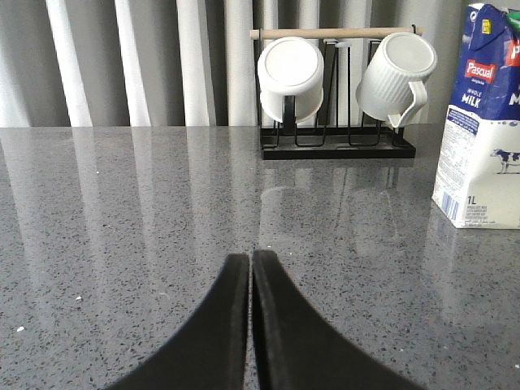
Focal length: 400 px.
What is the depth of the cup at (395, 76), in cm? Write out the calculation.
Physical span ≈ 8.5 cm
Edge pixels: (369, 63), (426, 91)
Apparent span = √((426 - 369)² + (91 - 63)²) = 64 px
Distance = focal length · physical span / apparent span = 400 · 8.5 / 64 = 53.1 cm
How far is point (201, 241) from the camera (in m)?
0.368
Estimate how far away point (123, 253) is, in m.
0.354
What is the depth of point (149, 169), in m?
0.547
